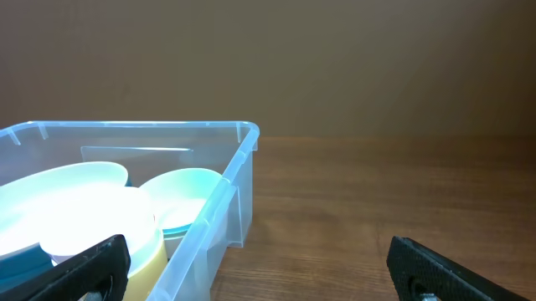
fingertip distance (the container @ (155, 147)) (inches): 13.2
